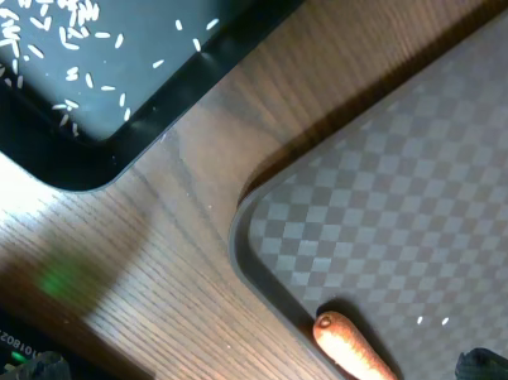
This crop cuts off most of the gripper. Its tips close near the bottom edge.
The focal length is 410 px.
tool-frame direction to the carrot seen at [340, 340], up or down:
down
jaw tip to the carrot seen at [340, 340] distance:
20 centimeters
